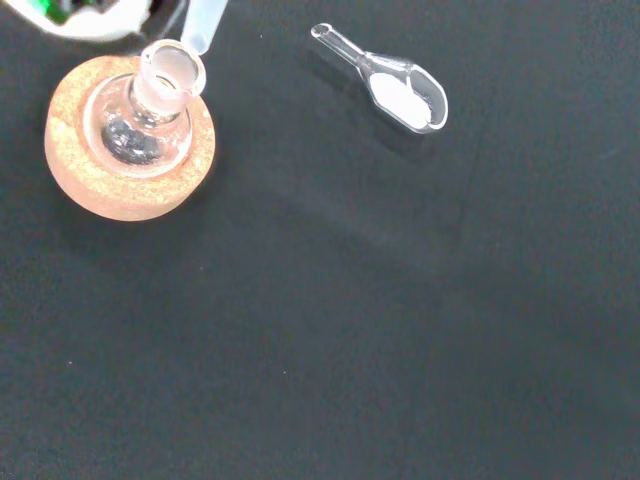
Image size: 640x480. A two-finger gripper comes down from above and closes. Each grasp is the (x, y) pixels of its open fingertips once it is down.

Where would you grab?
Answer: [[80, 49], [216, 157]]

